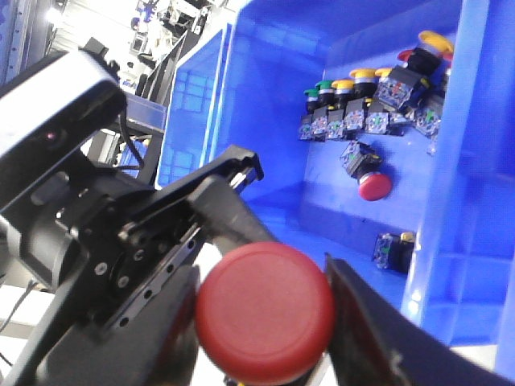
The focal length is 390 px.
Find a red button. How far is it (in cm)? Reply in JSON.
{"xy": [265, 317], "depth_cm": 9.3}
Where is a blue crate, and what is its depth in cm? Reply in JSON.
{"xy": [453, 196], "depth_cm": 19.2}
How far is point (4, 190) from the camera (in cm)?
16.1
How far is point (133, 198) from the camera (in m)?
0.185
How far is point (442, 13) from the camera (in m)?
0.401
